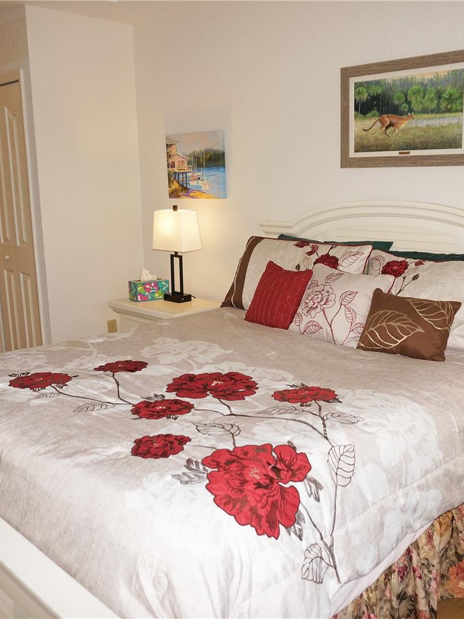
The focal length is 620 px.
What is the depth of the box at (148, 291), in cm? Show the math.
Opposite edges: (128, 291), (169, 288)
Physical size ≈ 26.1 cm
Size in the image = √((169 − 128)² + (291 − 288)²) = 41 px
Distance = focal length × physical size / size in the image = 620 × 26.1 / 41 = 394.7 cm
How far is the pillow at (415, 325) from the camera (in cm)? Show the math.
Opposite edges: (366, 319), (450, 332)
Physical size ≈ 33.4 cm
Size in the image = √((450 − 366)² + (332 − 319)²) = 85 px
Distance = focal length × physical size / size in the image = 620 × 33.4 / 85 = 243.6 cm
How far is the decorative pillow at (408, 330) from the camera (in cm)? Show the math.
Opposite edges: (366, 318), (450, 332)
Physical size ≈ 33.4 cm
Size in the image = √((450 − 366)² + (332 − 318)²) = 85 px
Distance = focal length × physical size / size in the image = 620 × 33.4 / 85 = 243.6 cm
